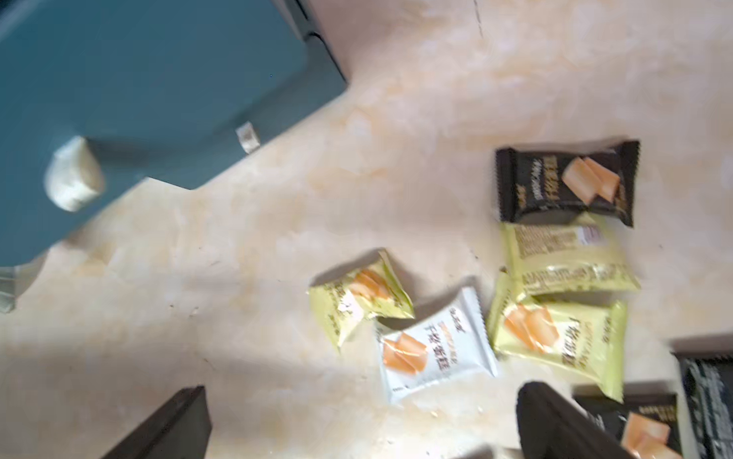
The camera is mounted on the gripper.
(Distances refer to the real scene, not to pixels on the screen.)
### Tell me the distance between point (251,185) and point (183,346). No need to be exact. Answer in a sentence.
The vector from point (251,185) to point (183,346) has a length of 16 cm.

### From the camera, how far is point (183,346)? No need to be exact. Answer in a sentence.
Seen from the camera, point (183,346) lies at a depth of 32 cm.

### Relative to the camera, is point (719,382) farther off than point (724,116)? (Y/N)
N.

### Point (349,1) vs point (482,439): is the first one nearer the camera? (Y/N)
N.

